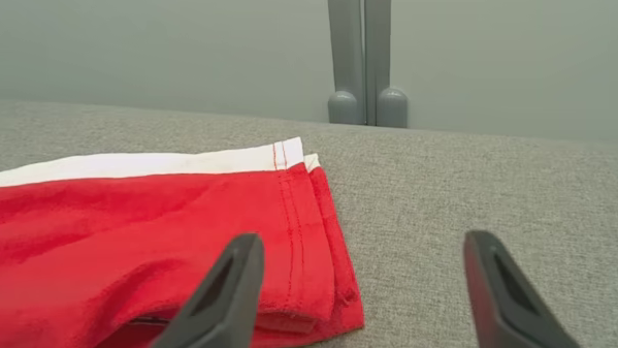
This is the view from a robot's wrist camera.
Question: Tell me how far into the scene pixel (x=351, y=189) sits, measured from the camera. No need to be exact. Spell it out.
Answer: Twenty-eight centimetres.

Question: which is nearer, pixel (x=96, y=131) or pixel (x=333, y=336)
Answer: Pixel (x=333, y=336).

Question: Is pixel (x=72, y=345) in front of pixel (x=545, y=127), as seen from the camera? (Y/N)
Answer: Y.

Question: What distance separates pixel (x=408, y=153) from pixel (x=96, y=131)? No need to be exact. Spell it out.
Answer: Twenty centimetres.

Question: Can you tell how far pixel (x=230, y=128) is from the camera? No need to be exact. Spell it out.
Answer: Thirty-five centimetres.

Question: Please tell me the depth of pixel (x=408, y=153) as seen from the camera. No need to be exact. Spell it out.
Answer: Thirty-one centimetres.

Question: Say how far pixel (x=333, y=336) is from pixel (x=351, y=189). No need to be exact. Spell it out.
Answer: Ten centimetres.

